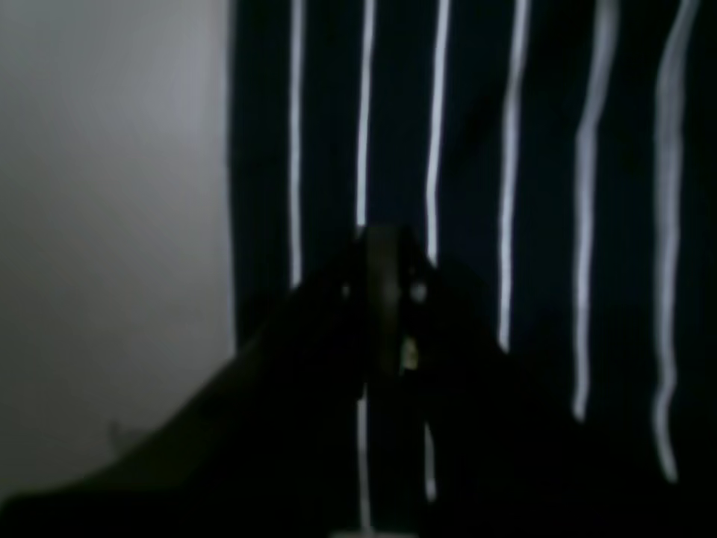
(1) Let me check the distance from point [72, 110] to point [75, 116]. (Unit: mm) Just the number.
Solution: 3
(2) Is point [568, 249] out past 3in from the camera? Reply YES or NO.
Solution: YES
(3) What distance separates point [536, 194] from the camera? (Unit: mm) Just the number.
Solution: 155
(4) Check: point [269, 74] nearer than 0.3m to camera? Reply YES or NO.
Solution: YES
